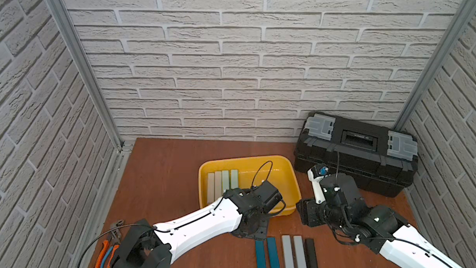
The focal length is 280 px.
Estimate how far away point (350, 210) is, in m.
0.56
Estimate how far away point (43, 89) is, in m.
0.79
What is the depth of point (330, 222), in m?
0.63
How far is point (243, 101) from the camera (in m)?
1.11
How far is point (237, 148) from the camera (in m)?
1.22
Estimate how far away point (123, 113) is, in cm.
115.3
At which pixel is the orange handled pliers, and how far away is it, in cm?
(105, 243), 92.1 cm
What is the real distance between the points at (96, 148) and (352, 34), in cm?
100.1
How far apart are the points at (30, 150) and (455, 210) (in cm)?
123.9
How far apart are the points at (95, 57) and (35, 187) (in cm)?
48.4
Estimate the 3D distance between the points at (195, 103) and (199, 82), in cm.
10.1
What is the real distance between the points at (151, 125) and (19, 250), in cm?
65.4
